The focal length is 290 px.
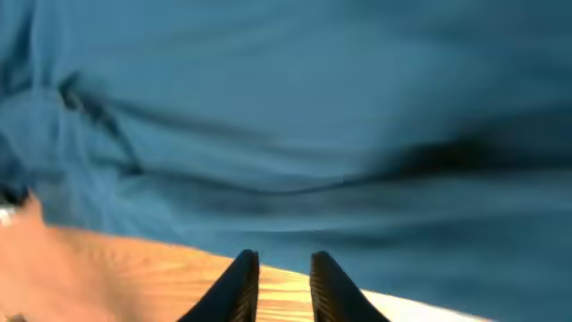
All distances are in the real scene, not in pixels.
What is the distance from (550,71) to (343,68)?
0.330 ft

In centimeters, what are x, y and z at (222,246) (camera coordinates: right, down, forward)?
(-5.9, 8.4, 28.2)

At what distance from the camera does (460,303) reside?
0.19 meters

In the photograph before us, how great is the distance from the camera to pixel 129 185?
327 millimetres

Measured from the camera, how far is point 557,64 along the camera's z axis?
135 millimetres

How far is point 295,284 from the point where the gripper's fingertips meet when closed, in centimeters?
17.6

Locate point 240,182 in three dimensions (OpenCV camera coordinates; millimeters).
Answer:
(-36, 20, 247)

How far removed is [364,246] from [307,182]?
62 mm

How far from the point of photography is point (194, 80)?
0.788 feet

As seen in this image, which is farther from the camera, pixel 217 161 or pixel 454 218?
pixel 217 161

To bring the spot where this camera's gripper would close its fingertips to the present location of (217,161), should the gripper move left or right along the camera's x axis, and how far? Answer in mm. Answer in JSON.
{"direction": "left", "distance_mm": 57}

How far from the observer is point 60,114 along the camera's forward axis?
355 mm

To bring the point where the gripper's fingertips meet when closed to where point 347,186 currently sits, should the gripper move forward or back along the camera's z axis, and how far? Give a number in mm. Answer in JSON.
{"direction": "forward", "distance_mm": 108}

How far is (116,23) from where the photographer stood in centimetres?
26.3

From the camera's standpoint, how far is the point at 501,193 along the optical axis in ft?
0.52

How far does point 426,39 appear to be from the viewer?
0.16m

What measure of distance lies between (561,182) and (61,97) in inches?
18.07

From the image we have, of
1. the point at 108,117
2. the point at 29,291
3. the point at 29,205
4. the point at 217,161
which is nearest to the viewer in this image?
the point at 217,161

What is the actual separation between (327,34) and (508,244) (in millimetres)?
163

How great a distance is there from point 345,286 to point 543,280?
168 millimetres

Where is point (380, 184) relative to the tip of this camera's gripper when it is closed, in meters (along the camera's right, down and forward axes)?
(0.064, -0.018, 0.097)

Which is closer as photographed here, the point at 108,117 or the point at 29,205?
the point at 108,117

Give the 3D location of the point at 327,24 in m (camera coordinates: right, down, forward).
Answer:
(0.027, -0.083, 0.178)

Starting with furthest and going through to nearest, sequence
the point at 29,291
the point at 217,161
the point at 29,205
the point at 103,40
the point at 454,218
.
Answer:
the point at 29,291 > the point at 29,205 > the point at 103,40 > the point at 217,161 > the point at 454,218

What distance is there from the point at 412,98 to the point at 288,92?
0.08 m

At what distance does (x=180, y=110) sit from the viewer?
0.843ft
